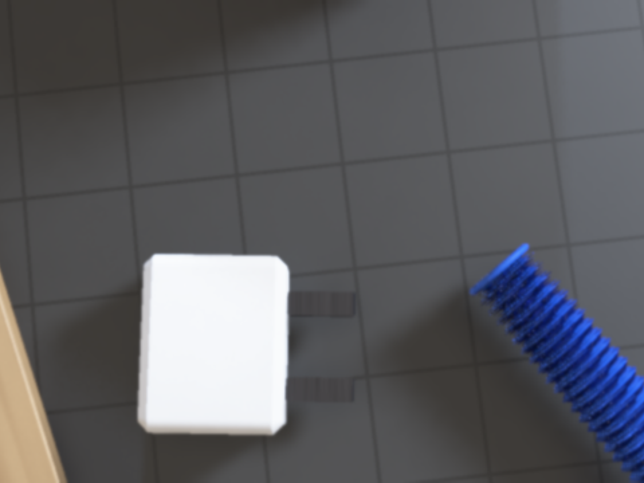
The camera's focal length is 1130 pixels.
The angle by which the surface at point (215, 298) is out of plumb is 90 deg.
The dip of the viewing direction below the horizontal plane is 82 deg.
